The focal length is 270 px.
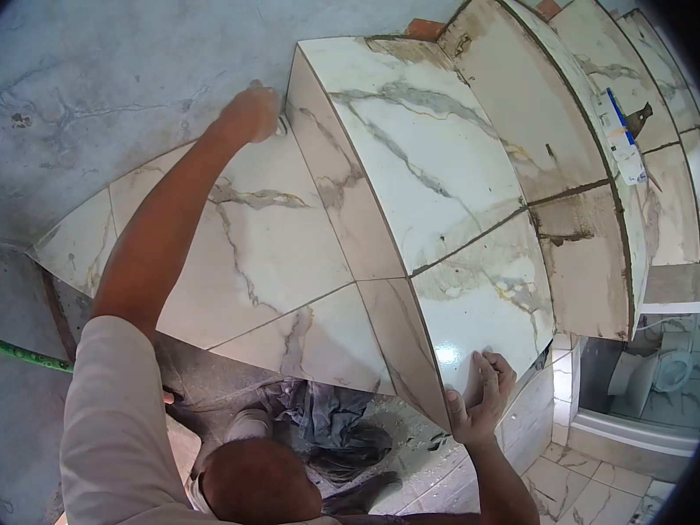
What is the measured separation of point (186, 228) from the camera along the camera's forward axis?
234 millimetres

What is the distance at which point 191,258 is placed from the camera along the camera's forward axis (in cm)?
40.6

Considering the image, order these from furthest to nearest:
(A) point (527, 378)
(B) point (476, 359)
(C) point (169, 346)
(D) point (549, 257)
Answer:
(A) point (527, 378), (C) point (169, 346), (D) point (549, 257), (B) point (476, 359)

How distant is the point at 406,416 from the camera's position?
62.9 cm

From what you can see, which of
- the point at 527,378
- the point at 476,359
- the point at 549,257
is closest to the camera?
the point at 476,359

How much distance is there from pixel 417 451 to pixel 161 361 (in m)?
0.738

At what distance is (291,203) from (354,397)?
1.424ft

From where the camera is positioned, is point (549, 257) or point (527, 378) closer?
point (549, 257)

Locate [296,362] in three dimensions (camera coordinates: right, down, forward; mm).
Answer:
(-93, 177, 448)

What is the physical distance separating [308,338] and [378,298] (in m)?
0.146

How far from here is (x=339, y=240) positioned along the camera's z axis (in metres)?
0.482

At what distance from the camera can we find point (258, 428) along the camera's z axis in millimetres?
471

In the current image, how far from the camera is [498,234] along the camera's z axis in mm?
367

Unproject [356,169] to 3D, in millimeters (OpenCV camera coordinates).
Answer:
(9, -116, 322)

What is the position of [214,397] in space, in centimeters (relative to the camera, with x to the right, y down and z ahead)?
(-30.2, 30.8, 49.9)

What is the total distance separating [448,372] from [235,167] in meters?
0.482

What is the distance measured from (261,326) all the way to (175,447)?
39.2 cm

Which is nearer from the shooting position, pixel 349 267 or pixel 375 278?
pixel 375 278

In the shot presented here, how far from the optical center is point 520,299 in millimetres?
375

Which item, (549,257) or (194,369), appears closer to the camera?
(549,257)

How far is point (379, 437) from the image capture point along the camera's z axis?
21.46 inches

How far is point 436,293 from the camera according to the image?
0.318m

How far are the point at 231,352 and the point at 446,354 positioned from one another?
34.7 centimetres
